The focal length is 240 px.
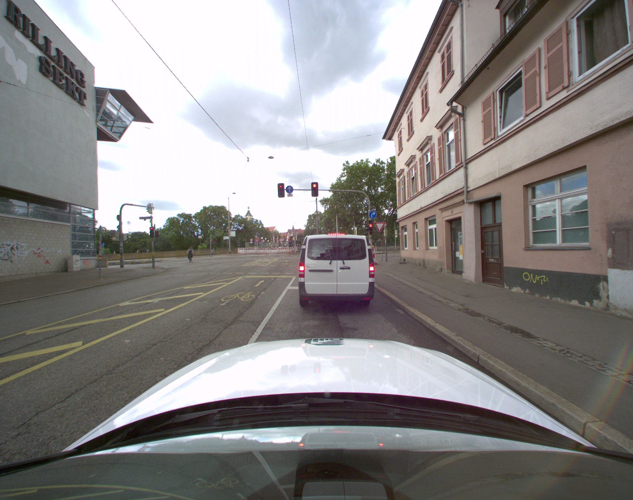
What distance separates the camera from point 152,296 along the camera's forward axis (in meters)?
7.54

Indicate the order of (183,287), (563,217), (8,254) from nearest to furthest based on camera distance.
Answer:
(563,217)
(183,287)
(8,254)

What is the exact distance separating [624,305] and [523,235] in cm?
271

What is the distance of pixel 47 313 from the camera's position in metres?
5.97

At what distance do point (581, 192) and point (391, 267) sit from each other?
33.9 ft

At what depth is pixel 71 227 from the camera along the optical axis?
17.0 m

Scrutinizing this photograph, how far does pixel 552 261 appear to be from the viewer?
603 cm

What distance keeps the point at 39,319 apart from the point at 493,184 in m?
13.1

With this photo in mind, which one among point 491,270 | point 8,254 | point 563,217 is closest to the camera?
point 563,217

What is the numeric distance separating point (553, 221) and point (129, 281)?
1752 centimetres

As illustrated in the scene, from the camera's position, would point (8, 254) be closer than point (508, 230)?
No

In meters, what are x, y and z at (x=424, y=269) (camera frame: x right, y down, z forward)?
(5.81, 1.16, 13.33)

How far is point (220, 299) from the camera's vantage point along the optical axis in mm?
7070

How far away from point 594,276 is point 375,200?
4028 centimetres

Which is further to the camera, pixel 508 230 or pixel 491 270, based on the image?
pixel 491 270

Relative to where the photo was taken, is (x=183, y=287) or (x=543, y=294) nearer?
(x=543, y=294)

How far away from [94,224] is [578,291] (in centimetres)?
2818

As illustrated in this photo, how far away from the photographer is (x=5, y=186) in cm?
1169

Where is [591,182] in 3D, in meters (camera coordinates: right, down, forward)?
(5.84, -1.41, 5.12)

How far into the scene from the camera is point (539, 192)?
6526mm

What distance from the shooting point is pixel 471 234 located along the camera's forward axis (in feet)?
30.1

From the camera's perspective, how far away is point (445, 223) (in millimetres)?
11340

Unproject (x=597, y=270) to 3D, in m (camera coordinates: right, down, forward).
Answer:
(5.90, 0.45, 5.06)
